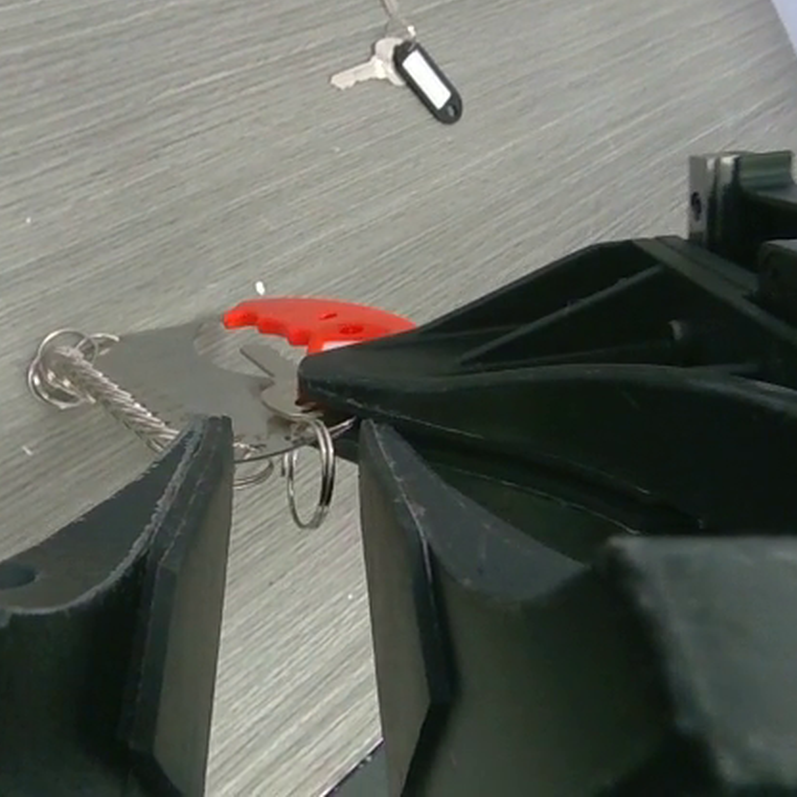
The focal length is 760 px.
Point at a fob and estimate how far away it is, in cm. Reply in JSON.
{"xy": [416, 68], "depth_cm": 38.1}
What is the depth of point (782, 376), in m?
0.10
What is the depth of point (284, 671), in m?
0.29
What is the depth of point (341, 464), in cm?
32.4
